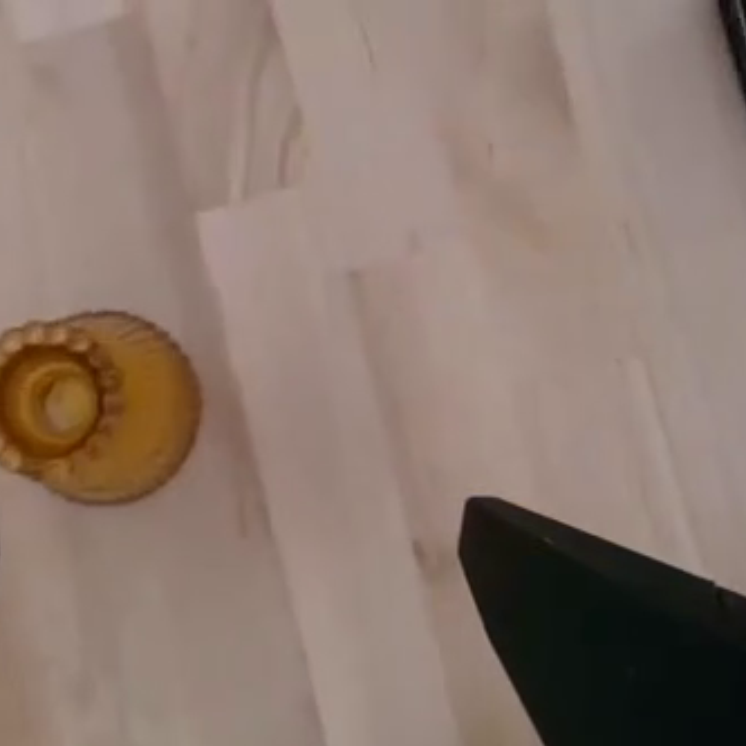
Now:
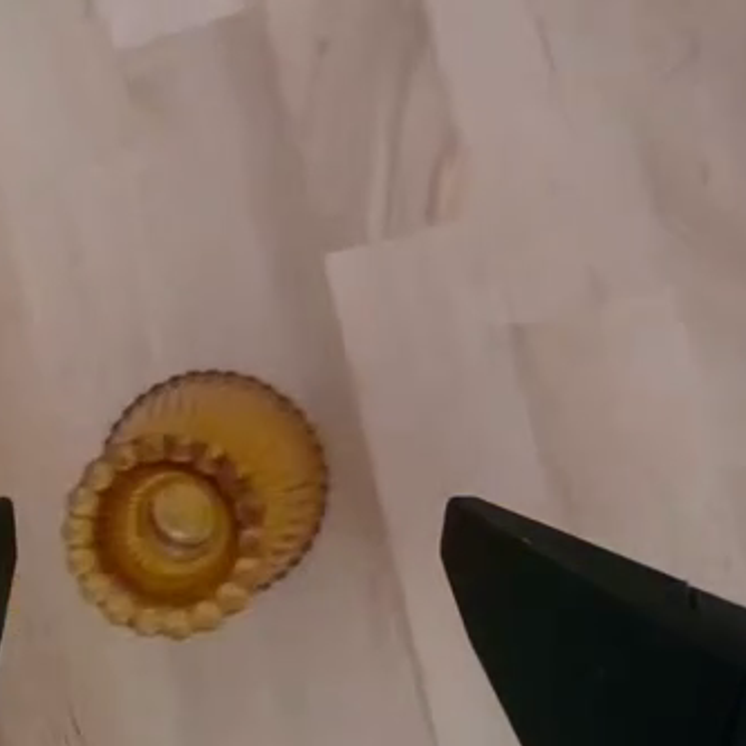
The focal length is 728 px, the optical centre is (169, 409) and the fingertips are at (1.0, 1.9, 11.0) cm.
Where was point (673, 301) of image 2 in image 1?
[471, 252]
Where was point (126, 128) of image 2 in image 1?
[28, 108]
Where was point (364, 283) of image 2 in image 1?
[227, 237]
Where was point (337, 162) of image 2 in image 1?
[204, 138]
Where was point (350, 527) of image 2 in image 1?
[219, 437]
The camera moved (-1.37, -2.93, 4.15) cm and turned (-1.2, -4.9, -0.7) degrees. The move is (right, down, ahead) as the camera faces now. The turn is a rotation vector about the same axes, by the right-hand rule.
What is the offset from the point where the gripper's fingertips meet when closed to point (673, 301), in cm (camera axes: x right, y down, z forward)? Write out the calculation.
Match in image 1: (471, 252)
Lens distortion: small
Corrected for the turn = (471, 252) rotated by (1.2, 4.9, 0.7) degrees = (551, 233)
Disparity in x = 551 − 673 = -122 px
Pixels from centre = 551 − 169 = 382 px
Depth = (focal length × move right − pixels from centre × move ahead) ÷ disparity = (728 × (-1.37) − 382 × 4.15) ÷ (-122) = (-997.36 − 1585.3) ÷ (-122) = -2582.66 ÷ (-122) = 21.2 cm
Right of the camera ≈ 14.9 cm
Down from the camera ≈ -3.2 cm
From the fingertips = (right, down, depth) − fingertips = (14.9, -3.2, 21.2) − (1.0, 1.9, 11.0) = (13.9, -5.1, 10.2) cm
Between the fingers? no
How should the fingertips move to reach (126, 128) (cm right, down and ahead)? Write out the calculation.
Match in image 1: (28, 108)
Lens distortion: small
Corrected for the turn = (28, 108) rotated by (1.2, 4.9, 0.7) degrees = (94, 93)
Disparity in y = 93 − 128 = -35 px
Pixels from centre = 93 − 409 = -316 px
Depth = (focal length × move down − pixels from centre × move ahead) ÷ disparity = (728 × (-2.93) − (-316) × 4.15) ÷ (-35) = (-2133.04 − (-1311.4)) ÷ (-35) = -821.64 ÷ (-35) = 23.5 cm
Right of the camera = (x − centre x) × depth ÷ focal length = (126 − 169) × 23.5 ÷ 728 = -1.4 cm
Down from the camera = (y − centre y) × depth ÷ focal length = (128 − 409) × 23.5 ÷ 728 = -9.1 cm
From the fingertips = (right, down, depth) − fingertips = (-1.4, -9.1, 23.5) − (1.0, 1.9, 11.0) = (-2.4, -11.0, 12.5) cm
Between the fingers? no
